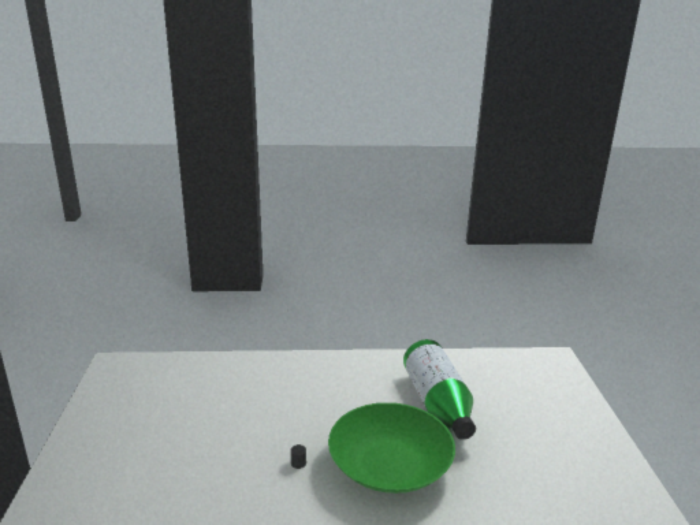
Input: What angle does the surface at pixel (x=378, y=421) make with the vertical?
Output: 46 degrees.
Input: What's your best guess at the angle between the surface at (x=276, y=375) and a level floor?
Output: 0 degrees.
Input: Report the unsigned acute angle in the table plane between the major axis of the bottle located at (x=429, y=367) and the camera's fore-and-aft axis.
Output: 13 degrees.
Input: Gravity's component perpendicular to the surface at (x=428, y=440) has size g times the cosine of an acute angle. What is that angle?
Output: 40 degrees.
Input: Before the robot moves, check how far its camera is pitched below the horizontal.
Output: 25 degrees.
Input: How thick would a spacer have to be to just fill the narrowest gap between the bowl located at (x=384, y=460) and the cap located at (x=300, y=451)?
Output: 32 mm.
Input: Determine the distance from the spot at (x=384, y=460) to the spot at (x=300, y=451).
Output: 114 mm.
